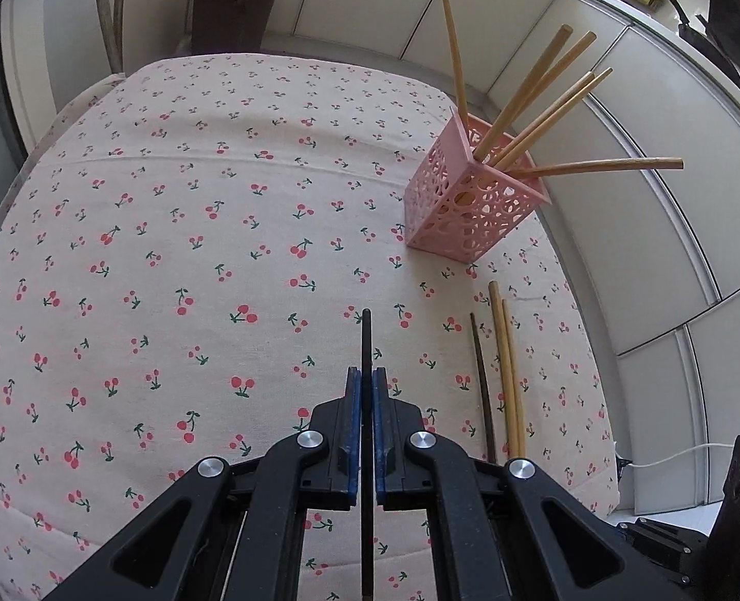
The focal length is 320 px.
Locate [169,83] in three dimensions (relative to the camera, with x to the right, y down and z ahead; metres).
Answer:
(-0.240, -0.262, 0.256)

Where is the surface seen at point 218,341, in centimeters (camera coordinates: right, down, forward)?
(-9.1, 2.4, 17.3)

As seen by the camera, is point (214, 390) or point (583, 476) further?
point (583, 476)

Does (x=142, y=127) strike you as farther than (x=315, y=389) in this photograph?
Yes

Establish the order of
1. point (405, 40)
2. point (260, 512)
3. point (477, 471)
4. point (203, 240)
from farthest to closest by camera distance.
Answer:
point (405, 40), point (203, 240), point (477, 471), point (260, 512)

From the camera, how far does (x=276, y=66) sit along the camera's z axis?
32.0 cm

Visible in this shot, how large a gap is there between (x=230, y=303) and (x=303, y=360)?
58mm

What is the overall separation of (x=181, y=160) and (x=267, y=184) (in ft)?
0.283

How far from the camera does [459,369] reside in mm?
223

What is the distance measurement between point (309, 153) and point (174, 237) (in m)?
0.146

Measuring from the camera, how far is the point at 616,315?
1.991 feet

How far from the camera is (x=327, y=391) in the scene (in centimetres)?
18.4

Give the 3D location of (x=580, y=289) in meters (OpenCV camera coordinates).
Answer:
(0.582, -0.029, 0.736)

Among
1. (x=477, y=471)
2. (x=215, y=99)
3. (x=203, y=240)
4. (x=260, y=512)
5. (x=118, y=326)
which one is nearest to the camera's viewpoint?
(x=260, y=512)

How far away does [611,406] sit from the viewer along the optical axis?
1.940 ft

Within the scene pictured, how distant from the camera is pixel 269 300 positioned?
0.645 feet

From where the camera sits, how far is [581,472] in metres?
0.218

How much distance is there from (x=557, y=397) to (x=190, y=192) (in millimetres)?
360

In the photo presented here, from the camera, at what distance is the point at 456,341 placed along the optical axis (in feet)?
0.764

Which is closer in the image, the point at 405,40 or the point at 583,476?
the point at 583,476

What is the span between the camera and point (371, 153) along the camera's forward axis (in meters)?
0.293

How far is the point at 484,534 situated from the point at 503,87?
1.359 meters

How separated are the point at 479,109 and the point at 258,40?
3.017 ft
